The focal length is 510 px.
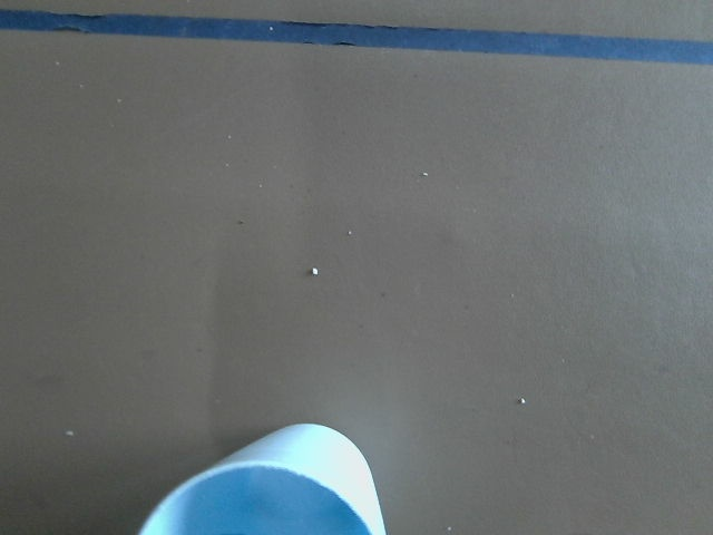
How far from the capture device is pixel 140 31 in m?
0.243

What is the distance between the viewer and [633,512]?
8.56 inches

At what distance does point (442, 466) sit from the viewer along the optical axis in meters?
0.224

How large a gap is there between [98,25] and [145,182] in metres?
0.080

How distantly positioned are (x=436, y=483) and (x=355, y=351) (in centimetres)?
6.6

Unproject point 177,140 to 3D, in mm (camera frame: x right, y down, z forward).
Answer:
(-84, -58, 239)

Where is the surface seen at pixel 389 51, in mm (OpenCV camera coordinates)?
(14, -97, 234)

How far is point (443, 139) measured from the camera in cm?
23.0

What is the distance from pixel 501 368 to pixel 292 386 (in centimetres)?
9.2

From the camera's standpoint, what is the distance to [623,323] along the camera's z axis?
221mm

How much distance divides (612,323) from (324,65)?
0.171 m

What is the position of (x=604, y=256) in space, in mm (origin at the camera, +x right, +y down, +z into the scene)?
(107, -4, 223)

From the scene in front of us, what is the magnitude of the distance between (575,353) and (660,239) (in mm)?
62

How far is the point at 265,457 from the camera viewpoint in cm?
15.9

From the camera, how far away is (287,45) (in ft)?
0.780

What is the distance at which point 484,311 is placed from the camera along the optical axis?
226mm

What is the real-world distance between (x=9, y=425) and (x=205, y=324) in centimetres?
10.4

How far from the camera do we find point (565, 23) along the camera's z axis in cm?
22.9
